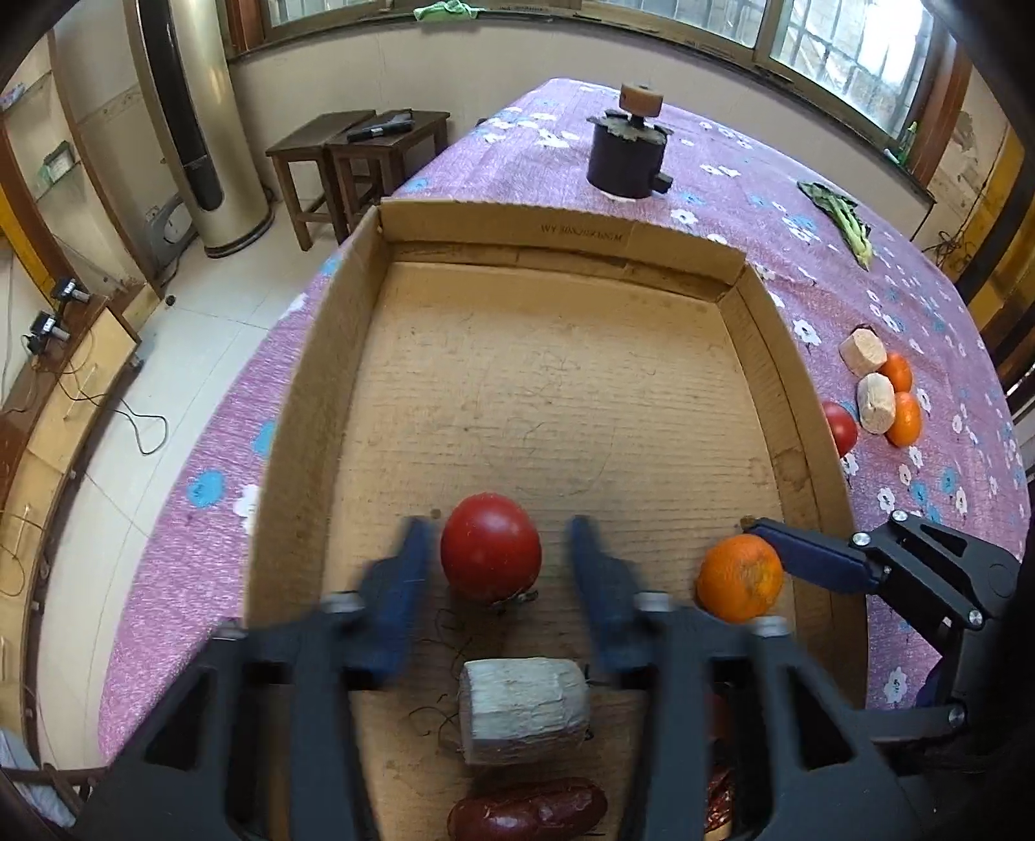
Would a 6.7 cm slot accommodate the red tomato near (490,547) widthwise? yes
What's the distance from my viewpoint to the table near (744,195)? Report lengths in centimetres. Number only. 30.0
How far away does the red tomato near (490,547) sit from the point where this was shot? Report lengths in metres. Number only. 0.101
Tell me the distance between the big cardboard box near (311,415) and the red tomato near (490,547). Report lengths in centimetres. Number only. 7.4
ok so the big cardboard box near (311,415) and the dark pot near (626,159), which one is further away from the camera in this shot dark pot
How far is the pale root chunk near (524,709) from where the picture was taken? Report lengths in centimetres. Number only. 7.6
